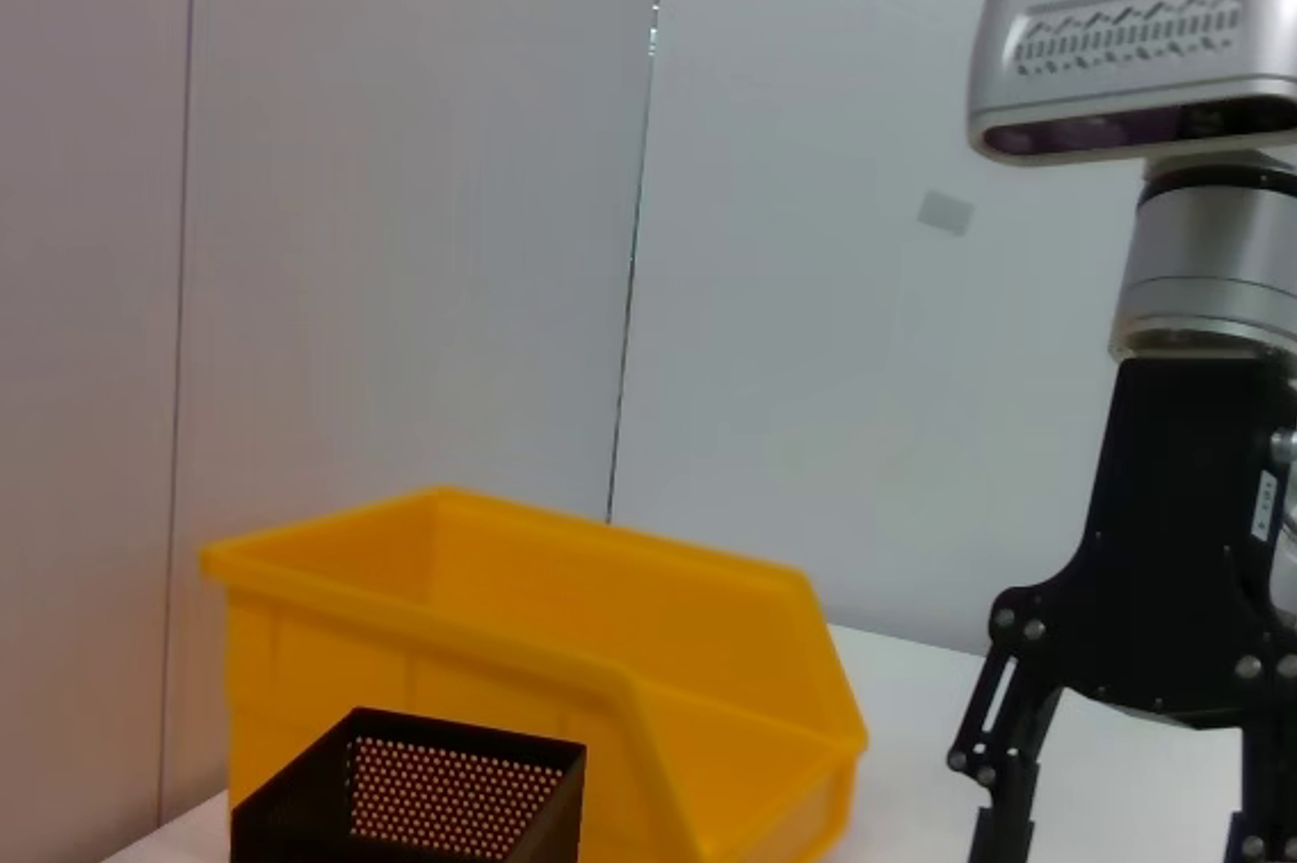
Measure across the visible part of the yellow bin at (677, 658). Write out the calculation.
Actual size ≈ 23.8 cm
Edges: (229, 643), (849, 790)
Size in the image = √((849 - 229)² + (790 - 643)²) = 637 px
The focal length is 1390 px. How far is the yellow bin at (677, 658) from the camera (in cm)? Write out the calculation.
Depth = focal length × actual size / size in the image = 1390 × 23.8 / 637 = 51.9 cm
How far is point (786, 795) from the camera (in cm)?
48.6
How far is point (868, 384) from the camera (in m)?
0.879
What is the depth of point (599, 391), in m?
0.902
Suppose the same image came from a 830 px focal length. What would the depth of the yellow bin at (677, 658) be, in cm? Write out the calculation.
Depth = focal length × actual size / size in the image = 830 × 23.8 / 637 = 31.0 cm
